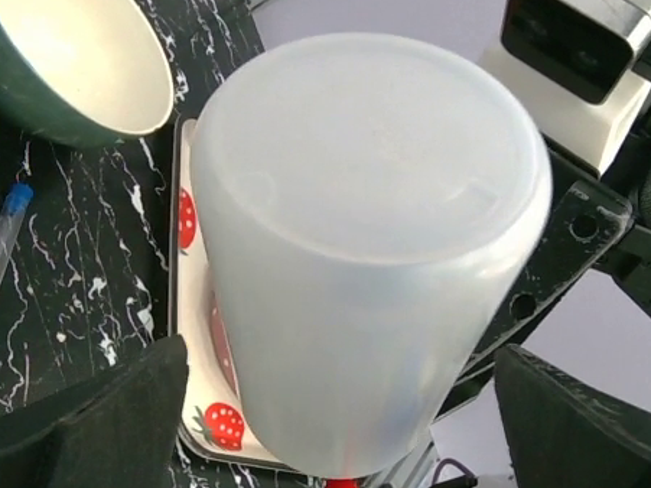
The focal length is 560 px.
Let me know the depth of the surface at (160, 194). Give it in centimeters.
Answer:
Its depth is about 52.6cm.
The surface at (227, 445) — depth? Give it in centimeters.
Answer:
Maybe 46.0cm.
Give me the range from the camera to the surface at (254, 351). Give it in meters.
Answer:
Somewhere near 0.104m.
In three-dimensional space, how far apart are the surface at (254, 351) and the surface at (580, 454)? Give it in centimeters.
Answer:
Somewhere around 6.1cm.
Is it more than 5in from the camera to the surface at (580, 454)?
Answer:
no
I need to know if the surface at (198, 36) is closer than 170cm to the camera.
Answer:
yes
